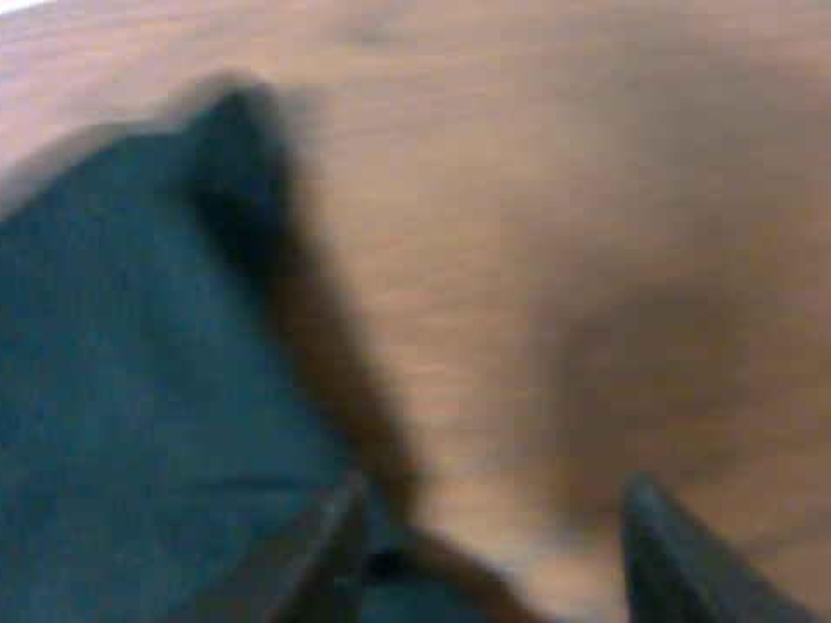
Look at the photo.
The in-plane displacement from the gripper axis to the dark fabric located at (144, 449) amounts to 12.1 cm left and 5.3 cm down.
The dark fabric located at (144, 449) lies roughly 15.5 cm from the fingertips.
